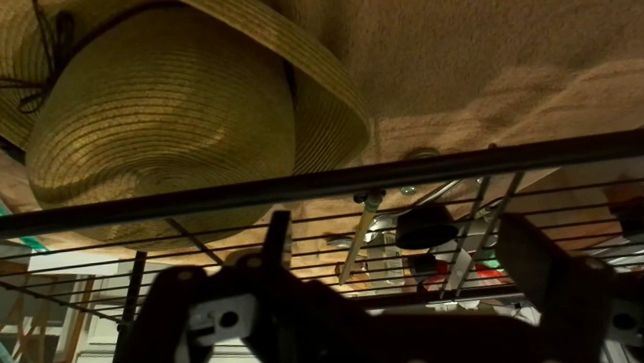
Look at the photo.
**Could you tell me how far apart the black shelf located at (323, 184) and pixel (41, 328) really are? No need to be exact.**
172 centimeters.

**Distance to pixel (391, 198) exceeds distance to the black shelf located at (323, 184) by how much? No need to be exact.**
31 centimeters.

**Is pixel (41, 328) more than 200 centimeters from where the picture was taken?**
No.

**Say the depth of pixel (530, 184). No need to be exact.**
51 centimeters.

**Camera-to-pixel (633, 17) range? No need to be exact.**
28 centimeters.

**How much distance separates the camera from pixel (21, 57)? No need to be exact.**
27 centimeters.

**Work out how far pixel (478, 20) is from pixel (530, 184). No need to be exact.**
30 centimeters.

